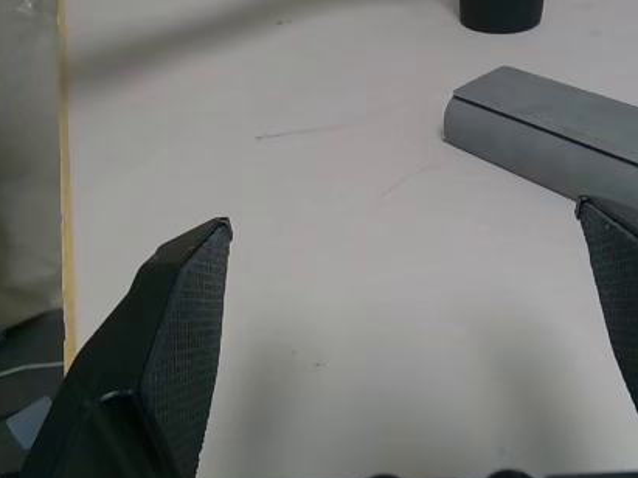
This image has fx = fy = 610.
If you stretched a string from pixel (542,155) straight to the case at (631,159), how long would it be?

4.0 centimetres

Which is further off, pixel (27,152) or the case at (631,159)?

Pixel (27,152)

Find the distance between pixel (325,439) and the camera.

17.9 centimetres

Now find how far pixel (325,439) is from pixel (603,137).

17.8 centimetres

